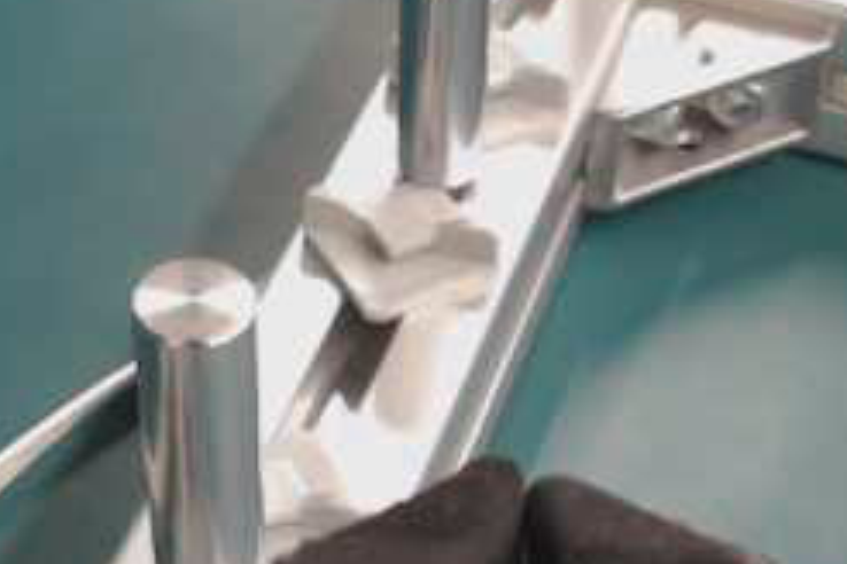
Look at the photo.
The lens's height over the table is 23.1cm.
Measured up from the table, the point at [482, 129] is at 3.7cm.
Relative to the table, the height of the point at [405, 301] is 3.1cm.
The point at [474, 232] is 3.5cm above the table.
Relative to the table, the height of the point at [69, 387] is 0.0cm.
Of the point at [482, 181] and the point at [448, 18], the point at [448, 18] is higher.
